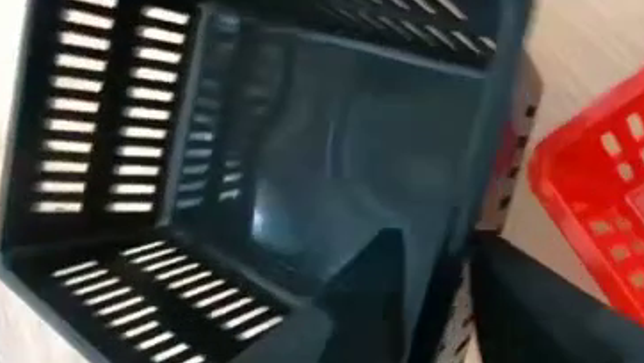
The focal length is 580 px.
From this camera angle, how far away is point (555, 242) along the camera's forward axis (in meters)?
0.171

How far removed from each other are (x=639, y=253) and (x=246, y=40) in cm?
12.6

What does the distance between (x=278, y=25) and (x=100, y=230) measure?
0.285ft

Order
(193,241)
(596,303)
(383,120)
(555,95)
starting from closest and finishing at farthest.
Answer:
(596,303) → (383,120) → (555,95) → (193,241)

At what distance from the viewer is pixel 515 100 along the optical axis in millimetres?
89

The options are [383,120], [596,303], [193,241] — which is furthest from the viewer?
[193,241]

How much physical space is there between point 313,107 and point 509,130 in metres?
0.083

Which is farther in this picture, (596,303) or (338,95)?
(338,95)

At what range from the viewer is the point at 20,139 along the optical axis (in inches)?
6.64

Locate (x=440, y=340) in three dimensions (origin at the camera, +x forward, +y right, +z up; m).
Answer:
(0.095, 0.020, -0.026)

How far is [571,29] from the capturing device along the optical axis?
0.177 metres

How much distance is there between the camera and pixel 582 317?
67 mm

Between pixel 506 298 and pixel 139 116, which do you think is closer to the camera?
pixel 506 298

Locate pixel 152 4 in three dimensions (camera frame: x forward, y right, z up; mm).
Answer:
(176, -50, 53)

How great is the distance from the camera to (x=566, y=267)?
16.9 centimetres

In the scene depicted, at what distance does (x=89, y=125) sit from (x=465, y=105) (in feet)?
0.365

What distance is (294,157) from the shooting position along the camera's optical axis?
6.85 inches

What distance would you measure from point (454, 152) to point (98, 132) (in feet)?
0.354

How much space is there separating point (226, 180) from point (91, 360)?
0.210ft

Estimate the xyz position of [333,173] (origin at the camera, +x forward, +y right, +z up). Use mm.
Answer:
(166, 4, 2)

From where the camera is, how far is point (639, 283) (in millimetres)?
123

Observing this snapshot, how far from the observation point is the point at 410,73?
14.8cm
